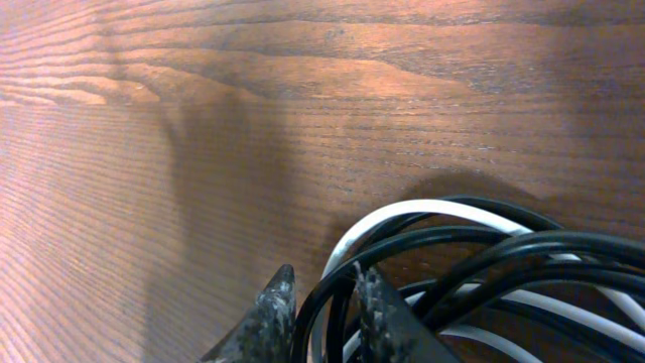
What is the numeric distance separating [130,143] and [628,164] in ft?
0.717

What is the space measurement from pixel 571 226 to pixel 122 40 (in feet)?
0.874

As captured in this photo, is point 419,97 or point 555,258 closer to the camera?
point 555,258

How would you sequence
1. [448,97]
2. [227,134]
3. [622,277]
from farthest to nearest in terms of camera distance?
[227,134] > [448,97] > [622,277]

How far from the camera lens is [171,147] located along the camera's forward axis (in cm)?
17.1

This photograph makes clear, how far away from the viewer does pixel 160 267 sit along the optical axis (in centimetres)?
15.6

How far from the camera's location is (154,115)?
0.184 meters

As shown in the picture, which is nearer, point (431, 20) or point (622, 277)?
point (622, 277)

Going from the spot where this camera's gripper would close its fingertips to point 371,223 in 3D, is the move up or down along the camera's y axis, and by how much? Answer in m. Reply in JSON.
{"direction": "up", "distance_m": 0.022}

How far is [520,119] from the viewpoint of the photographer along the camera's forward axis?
0.308 feet

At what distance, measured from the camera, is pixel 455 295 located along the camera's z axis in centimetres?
8.6

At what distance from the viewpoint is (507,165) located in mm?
93

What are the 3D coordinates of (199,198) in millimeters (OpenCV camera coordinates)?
(-56, 8, 153)

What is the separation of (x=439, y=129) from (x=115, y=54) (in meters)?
0.226

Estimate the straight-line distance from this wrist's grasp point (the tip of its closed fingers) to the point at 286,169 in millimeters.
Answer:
55

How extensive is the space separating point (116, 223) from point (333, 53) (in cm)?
14.9

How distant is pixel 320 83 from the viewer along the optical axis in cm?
13.2

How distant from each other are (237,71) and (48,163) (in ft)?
0.603

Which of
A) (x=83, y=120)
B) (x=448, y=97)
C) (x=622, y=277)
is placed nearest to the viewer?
(x=622, y=277)

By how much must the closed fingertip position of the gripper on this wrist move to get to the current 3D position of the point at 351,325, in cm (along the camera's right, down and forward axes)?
(1.0, 1.1, 0.8)

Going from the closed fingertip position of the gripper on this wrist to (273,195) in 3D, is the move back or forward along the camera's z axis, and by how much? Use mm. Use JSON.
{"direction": "forward", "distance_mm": 37}

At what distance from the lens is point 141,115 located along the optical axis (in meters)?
0.191

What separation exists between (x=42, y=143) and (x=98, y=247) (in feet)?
0.425

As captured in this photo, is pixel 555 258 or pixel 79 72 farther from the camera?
pixel 79 72

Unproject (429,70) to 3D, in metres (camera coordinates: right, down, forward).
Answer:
(0.037, -0.037, 0.110)

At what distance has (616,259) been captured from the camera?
0.229ft

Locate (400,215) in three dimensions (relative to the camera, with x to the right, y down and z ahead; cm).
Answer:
(2.4, 1.0, 9.6)
